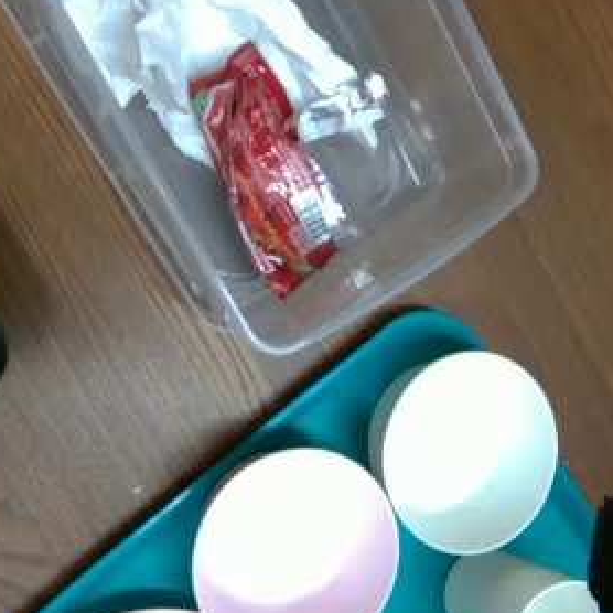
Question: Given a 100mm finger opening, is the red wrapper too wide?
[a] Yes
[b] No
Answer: b

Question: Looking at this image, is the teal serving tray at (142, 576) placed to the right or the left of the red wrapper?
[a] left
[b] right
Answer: a

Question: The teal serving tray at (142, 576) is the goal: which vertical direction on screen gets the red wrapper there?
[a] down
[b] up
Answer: a

